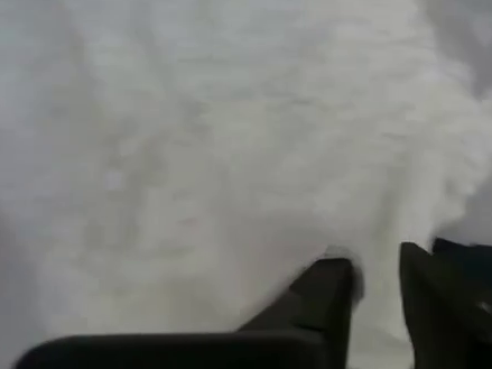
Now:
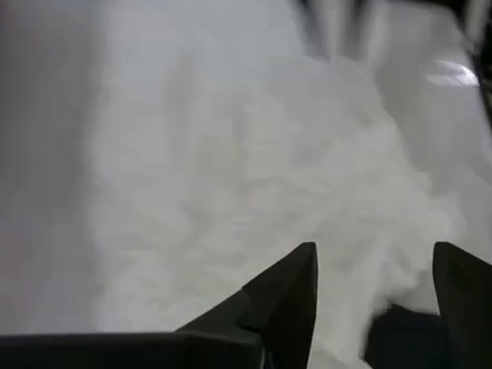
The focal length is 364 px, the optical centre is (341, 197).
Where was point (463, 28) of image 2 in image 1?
out of view
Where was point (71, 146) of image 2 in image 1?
out of view
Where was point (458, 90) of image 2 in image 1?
out of view
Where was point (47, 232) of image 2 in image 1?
out of view
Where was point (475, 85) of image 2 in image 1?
out of view
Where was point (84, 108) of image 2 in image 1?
out of view
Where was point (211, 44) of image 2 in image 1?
out of view
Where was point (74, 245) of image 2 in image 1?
out of view
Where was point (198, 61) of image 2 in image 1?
out of view
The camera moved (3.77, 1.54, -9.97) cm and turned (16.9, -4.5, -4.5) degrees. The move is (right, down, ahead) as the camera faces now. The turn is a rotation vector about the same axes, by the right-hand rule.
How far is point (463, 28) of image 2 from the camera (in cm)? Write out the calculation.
Same point in image 1: out of view, so can't triangulate
Estimated depth ≈ 63.5 cm
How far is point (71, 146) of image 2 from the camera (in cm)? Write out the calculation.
Same point in image 1: out of view, so can't triangulate
Estimated depth ≈ 37.5 cm
